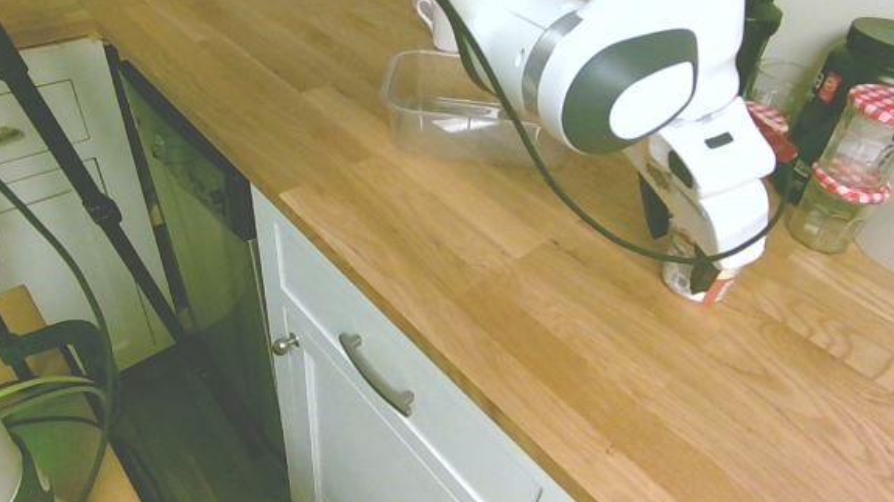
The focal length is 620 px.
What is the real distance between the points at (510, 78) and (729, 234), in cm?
20.6
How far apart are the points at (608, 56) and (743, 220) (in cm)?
18.1
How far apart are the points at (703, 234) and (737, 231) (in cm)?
4.0
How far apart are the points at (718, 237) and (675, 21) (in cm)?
17.3
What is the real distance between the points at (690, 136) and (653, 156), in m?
0.038
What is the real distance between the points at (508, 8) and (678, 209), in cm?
23.6
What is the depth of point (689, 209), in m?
0.520
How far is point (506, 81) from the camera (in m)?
0.449
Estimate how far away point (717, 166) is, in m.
0.452
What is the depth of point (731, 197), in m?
0.463
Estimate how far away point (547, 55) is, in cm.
40.9
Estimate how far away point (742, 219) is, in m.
0.465
